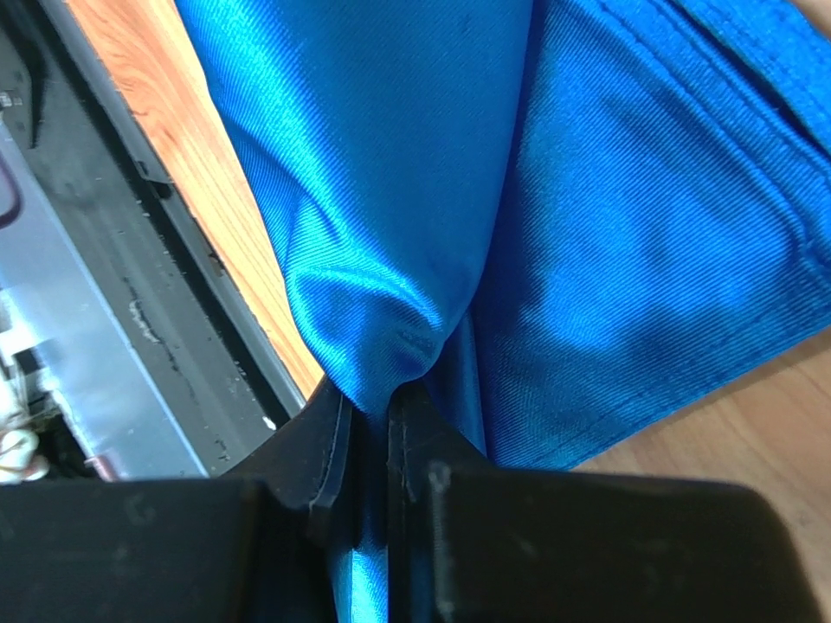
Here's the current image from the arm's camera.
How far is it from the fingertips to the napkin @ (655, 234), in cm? The distance from the fingertips to the napkin @ (655, 234) is 7.9 centimetres.
